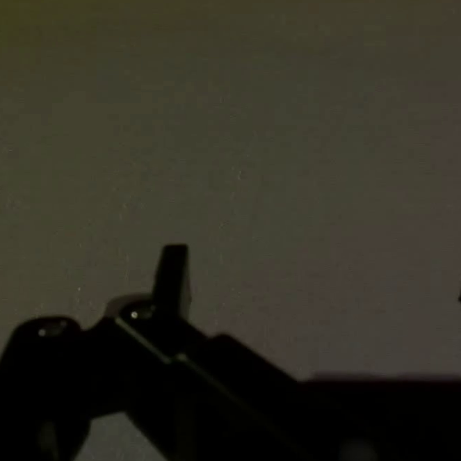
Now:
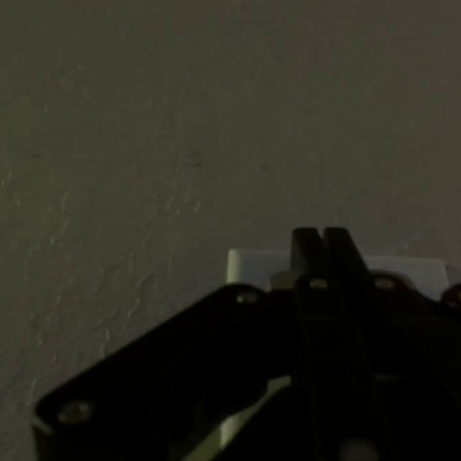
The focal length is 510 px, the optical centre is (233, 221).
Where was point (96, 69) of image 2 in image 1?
[103, 305]
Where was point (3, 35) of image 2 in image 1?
[41, 277]
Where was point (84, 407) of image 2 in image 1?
on the gripper
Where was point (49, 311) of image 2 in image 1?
out of view
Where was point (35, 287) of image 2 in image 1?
out of view
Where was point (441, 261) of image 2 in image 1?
out of view
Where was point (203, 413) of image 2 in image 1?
on the gripper
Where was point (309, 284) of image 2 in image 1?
on the gripper
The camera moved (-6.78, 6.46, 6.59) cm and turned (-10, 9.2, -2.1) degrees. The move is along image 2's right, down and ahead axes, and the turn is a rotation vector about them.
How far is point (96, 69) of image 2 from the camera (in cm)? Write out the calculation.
In image 1: (103, 305)
Lens distortion: small
Corrected for the turn = (103, 305) rotated by (10, -9.2, 2.1) degrees = (12, 211)
Parallax in y = 211 - 69 = 142 px
Pixels from centre = 211 - 221 = -10 px
Depth = (focal length * move down - pixels from centre * move ahead) / parallax = (510 * 6.46 - (-10) * 6.59) / 142 = (3294.6 - (-65.9)) / 142 = 3360.5 / 142 = 23.7 cm
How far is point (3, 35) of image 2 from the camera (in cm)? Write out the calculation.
In image 1: (41, 277)
Lens distortion: small
Corrected for the turn = (41, 277) rotated by (10, -9.2, 2.1) degrees = (-59, 179)
Parallax in y = 179 - 35 = 144 px
Pixels from centre = 179 - 221 = -42 px
Depth = (focal length * move down - pixels from centre * move ahead) / parallax = (510 * 6.46 - (-42) * 6.59) / 144 = (3294.6 - (-276.78)) / 144 = 3571.38 / 144 = 24.8 cm
